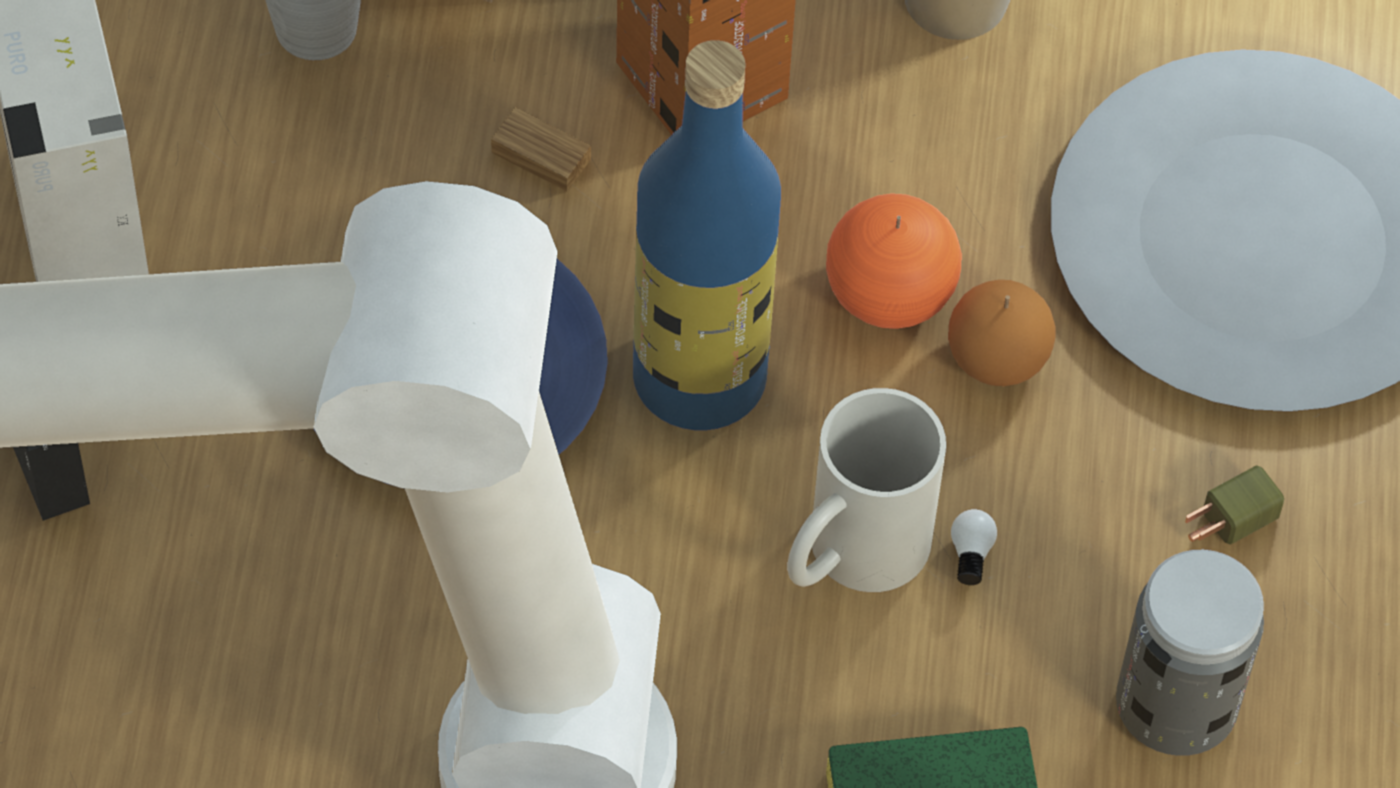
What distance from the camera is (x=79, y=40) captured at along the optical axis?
2233mm

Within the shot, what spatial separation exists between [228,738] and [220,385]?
0.44 m

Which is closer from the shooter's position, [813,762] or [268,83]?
[813,762]

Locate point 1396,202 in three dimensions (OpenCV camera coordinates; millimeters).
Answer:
(403, -111, 2477)

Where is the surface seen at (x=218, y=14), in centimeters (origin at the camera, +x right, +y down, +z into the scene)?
(-28.5, -22.5, 253.2)

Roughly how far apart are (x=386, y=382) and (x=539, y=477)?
0.15 metres

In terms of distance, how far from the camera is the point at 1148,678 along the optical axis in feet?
7.35

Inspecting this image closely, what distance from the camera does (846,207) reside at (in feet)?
8.12

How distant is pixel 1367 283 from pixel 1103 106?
18.6 centimetres

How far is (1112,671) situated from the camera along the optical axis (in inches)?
91.51

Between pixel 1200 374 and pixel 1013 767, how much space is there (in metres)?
0.28

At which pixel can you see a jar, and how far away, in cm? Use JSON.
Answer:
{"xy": [1190, 652], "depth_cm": 219.8}

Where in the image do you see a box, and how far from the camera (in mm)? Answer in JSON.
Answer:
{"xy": [67, 142], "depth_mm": 2200}

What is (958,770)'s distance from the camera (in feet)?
7.41

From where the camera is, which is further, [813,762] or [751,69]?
[751,69]

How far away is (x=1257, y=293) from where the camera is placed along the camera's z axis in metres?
2.45

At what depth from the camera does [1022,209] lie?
8.124 ft

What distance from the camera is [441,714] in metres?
2.30

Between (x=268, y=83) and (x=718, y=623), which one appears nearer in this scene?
(x=718, y=623)
